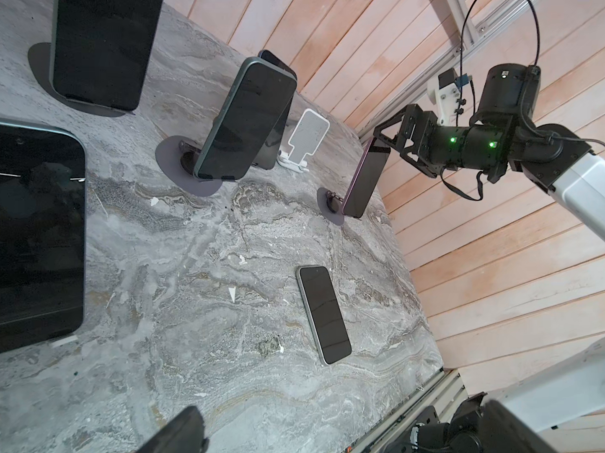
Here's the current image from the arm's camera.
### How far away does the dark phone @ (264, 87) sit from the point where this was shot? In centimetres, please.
~29.1 cm

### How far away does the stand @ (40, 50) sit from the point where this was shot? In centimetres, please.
~29.6 cm

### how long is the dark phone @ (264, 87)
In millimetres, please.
~145 mm

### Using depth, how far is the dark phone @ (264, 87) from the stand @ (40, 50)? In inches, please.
~9.4 in

